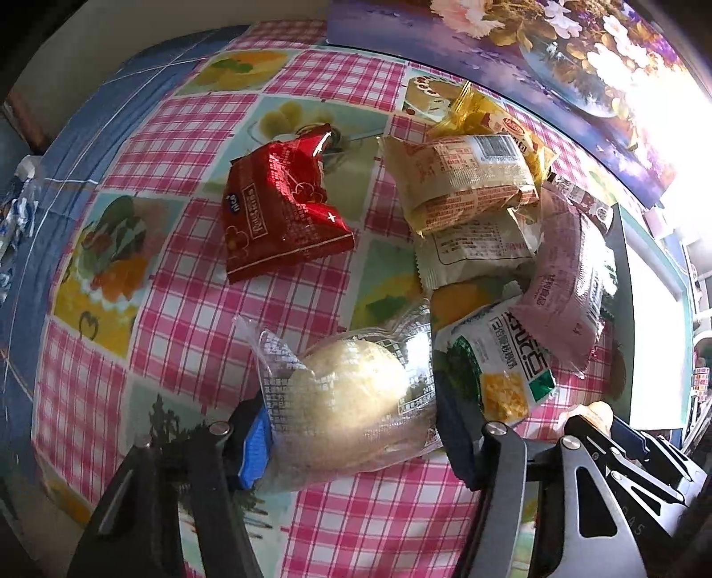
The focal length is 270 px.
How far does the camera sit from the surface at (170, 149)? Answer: 0.162 m
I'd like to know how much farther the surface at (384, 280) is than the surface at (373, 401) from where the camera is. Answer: 0.061 m
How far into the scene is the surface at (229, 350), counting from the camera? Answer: 0.135 m
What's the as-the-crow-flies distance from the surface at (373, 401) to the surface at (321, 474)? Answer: 0.038 m
